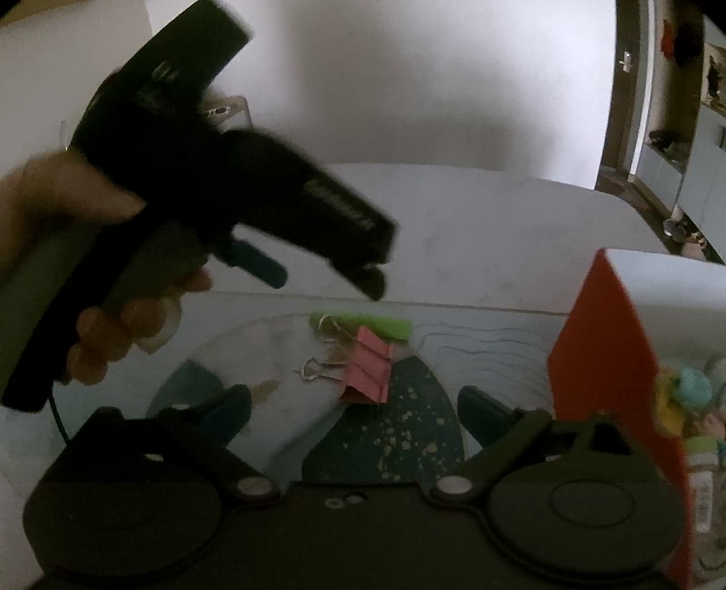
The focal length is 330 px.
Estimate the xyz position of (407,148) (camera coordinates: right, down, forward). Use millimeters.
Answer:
(170, -520, 954)

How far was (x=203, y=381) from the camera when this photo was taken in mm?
229

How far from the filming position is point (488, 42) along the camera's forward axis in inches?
25.85

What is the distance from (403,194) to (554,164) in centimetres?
86.1

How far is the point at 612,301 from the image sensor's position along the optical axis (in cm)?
14.0

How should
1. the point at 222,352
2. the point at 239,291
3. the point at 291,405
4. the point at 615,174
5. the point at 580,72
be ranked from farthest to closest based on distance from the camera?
1. the point at 615,174
2. the point at 580,72
3. the point at 239,291
4. the point at 222,352
5. the point at 291,405

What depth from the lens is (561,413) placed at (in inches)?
7.36

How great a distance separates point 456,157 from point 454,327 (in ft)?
2.976

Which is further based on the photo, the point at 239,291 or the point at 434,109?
the point at 434,109

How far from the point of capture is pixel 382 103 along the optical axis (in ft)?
2.816

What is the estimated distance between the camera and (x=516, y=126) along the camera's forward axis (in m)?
0.832

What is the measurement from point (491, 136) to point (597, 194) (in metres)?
0.644

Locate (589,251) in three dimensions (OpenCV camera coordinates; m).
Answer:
(0.240, -0.067, 0.282)

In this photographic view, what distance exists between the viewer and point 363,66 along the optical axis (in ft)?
2.552

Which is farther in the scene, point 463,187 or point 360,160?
point 360,160

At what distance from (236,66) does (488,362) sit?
107.3cm

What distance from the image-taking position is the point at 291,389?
21.9 centimetres

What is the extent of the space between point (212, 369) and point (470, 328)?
0.622 ft

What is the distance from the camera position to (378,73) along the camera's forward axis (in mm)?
790

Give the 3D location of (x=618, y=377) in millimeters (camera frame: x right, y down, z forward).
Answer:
(132, 29, 131)

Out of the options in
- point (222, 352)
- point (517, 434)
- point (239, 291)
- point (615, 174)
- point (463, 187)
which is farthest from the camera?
point (615, 174)

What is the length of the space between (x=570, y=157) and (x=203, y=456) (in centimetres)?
120.9

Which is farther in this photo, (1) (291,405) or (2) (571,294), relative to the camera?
(2) (571,294)
